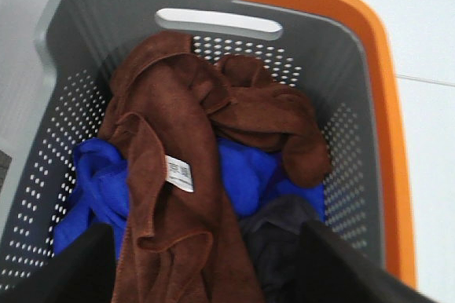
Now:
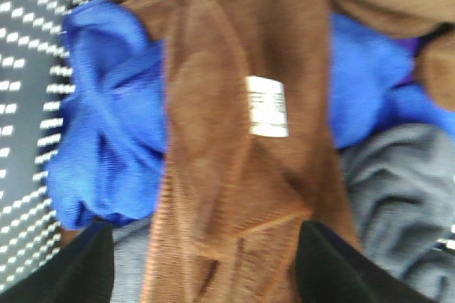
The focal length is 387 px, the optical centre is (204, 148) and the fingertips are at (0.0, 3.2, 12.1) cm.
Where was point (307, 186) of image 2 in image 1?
[212, 224]
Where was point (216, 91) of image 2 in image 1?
[152, 168]
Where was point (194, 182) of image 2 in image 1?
[140, 216]
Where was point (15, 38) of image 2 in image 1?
[46, 158]
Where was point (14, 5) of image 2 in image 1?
[48, 141]
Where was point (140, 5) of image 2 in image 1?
[117, 141]
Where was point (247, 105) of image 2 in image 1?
[165, 169]
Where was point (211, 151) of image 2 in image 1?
[148, 196]
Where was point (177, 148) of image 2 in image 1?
[132, 200]
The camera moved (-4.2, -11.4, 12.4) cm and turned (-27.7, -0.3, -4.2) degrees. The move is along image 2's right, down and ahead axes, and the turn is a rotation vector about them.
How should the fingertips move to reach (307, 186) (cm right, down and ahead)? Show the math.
Same point in image 1: (212, 224)
Lens distortion: small
Without the rotation = (212, 224) rotated by (27.7, 0.3, 4.2) degrees = (216, 33)
Shift in y = 33 - 186 = -153 px
Pixels from centre = 33 - 148 = -115 px
Depth = (focal length * move down - pixels from centre * move ahead) / shift = (387 * (-11.4) - (-115) * 12.4) / (-153) = (-4411.8 - (-1426)) / (-153) = -2985.8 / (-153) = 19.5 cm
Right of the camera = (x - centre x) * depth / focal length = (307 - 204) * 19.5 / 387 = 5.2 cm
Down from the camera = (y - centre y) * depth / focal length = (186 - 148) * 19.5 / 387 = 1.9 cm
Offset = (right, down, depth) - fingertips = (5.2, 1.9, 19.5) - (0.0, 3.2, 12.1) = (5.2, -1.3, 7.4) cm
If I closed now, would that point be between the fingertips? no
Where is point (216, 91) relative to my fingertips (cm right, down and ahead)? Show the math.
Same point in image 1: (152, 168)
Lens distortion: small
Without the rotation = (152, 168) rotated by (27.7, 0.3, 4.2) degrees = (155, -35)
Shift in y = -35 - 91 = -126 px
Pixels from centre = -35 - 148 = -183 px
Depth = (focal length * move down - pixels from centre * move ahead) / shift = (387 * (-11.4) - (-183) * 12.4) / (-126) = (-4411.8 - (-2269.2)) / (-126) = -2142.6 / (-126) = 17.0 cm
Right of the camera = (x - centre x) * depth / focal length = (216 - 204) * 17.0 / 387 = 0.5 cm
Down from the camera = (y - centre y) * depth / focal length = (91 - 148) * 17.0 / 387 = -2.5 cm
Offset = (right, down, depth) - fingertips = (0.5, -2.5, 17.0) - (0.0, 3.2, 12.1) = (0.5, -5.7, 4.9) cm
If I closed now, would that point be between the fingertips? no
